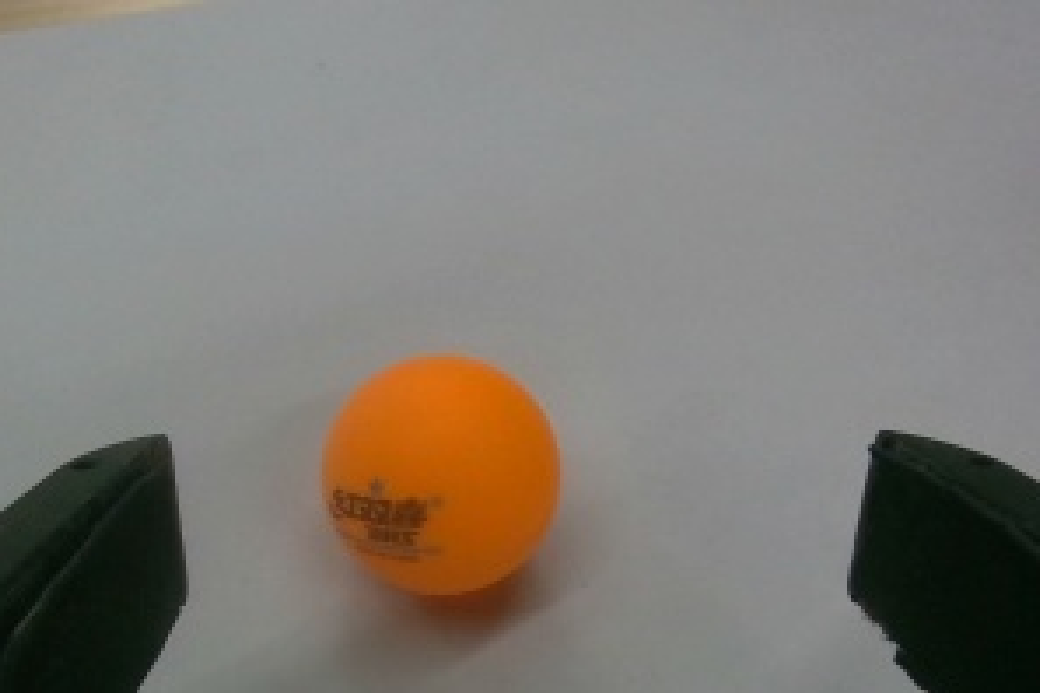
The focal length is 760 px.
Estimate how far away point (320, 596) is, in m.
0.137
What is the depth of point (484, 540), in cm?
11.5
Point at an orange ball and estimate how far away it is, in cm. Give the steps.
Location: (442, 453)
Edge pixels: (323, 476), (558, 476)
Apparent size = 558 − 323 = 235 px
Physical size ≈ 3.7 cm
Depth = focal length × physical size / apparent size = 760 × 3.7 / 235 = 12.0 cm
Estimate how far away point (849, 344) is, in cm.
18.5
